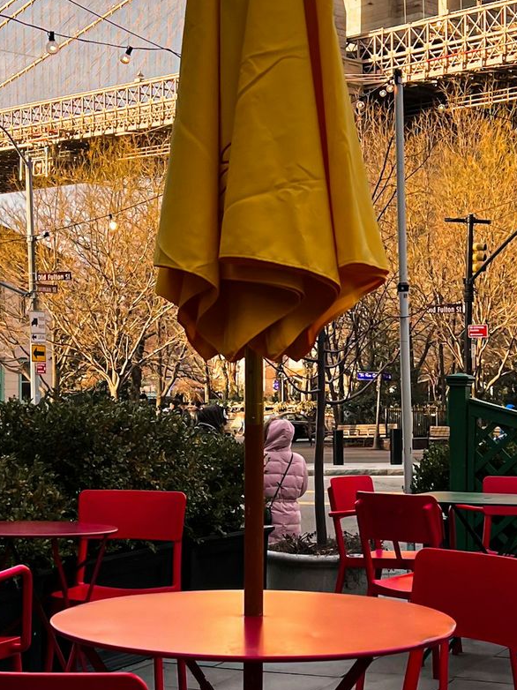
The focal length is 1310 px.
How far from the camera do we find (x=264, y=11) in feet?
9.22

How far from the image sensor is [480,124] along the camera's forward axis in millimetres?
33699

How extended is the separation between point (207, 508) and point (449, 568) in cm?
473

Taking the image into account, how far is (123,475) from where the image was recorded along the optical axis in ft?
25.2

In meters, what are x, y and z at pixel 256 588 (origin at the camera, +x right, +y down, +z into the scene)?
(-0.01, 0.57, 3.06)

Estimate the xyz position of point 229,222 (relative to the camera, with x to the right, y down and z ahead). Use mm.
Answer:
(-61, -254, 2756)

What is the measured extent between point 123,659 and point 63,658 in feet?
4.31

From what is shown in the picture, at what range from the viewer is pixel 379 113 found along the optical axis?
3499 centimetres

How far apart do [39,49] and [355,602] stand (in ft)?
149

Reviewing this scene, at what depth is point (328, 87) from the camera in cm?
291

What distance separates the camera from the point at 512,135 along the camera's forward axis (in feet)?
116

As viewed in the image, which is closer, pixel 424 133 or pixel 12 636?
pixel 12 636

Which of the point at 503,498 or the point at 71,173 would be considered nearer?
the point at 503,498

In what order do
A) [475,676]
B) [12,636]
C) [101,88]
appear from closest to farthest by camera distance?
[12,636]
[475,676]
[101,88]

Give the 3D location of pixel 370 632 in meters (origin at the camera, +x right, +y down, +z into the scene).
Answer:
(0.25, 0.63, 2.87)

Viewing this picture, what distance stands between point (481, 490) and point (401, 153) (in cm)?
567

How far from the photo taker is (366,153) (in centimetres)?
3103

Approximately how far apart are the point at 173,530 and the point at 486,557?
2.78 metres

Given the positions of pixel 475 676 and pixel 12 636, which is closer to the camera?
pixel 12 636

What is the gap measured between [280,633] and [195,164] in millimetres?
1037

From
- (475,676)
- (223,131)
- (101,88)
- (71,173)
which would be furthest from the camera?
(101,88)

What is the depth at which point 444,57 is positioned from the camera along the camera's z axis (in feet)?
145

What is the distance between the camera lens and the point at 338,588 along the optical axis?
24.8 ft
